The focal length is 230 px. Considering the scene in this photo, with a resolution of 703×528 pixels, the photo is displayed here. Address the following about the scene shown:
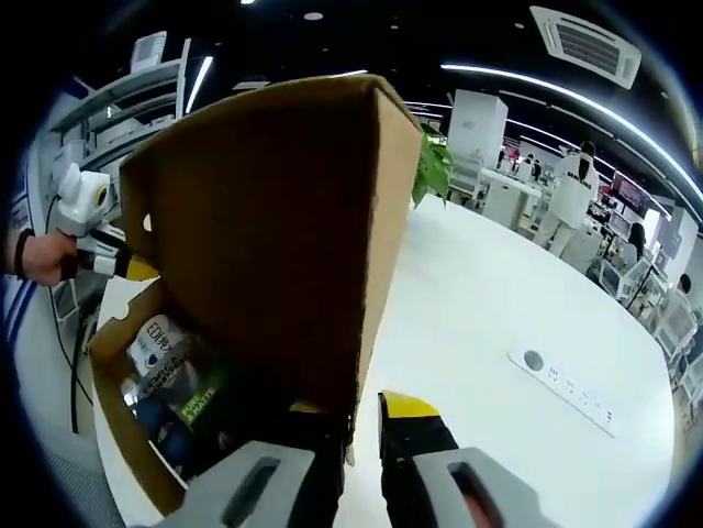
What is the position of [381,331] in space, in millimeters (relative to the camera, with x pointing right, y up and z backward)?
(25, -65, -312)

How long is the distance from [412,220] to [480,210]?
263.5cm

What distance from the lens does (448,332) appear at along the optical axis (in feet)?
1.05

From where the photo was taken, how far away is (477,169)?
8.233 feet

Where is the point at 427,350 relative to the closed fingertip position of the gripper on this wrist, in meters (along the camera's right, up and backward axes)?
(0.074, -0.033, -0.164)

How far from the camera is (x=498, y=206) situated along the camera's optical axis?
2.47 meters

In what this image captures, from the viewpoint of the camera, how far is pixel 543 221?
193.0 centimetres

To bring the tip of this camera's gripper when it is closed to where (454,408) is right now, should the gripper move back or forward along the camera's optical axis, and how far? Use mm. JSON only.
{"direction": "forward", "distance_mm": 97}

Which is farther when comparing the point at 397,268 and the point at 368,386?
the point at 397,268

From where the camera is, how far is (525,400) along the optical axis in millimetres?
225

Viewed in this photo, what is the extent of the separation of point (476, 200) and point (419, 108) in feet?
12.46

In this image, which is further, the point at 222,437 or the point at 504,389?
the point at 504,389

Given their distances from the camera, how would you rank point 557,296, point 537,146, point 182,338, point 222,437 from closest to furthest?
point 222,437 → point 182,338 → point 557,296 → point 537,146

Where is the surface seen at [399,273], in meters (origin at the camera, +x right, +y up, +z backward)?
(0.066, 0.019, -0.427)

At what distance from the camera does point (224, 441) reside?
0.12 meters

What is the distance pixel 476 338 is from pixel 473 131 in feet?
17.65

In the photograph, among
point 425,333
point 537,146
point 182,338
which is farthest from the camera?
point 537,146

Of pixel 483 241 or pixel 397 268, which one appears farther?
pixel 483 241

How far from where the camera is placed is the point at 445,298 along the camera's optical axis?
382 millimetres

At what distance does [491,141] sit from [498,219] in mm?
2760

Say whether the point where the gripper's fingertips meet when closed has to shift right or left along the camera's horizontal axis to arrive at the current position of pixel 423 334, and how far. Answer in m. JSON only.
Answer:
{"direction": "right", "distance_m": 0.073}

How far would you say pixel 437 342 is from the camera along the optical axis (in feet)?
0.99

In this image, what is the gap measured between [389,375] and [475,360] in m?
0.12

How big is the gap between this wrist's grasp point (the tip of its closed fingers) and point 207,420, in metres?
0.14

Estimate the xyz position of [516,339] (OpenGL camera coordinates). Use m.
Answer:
(0.252, -0.091, -0.314)

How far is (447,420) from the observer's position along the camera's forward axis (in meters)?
0.21

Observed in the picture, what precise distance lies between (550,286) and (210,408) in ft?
2.29
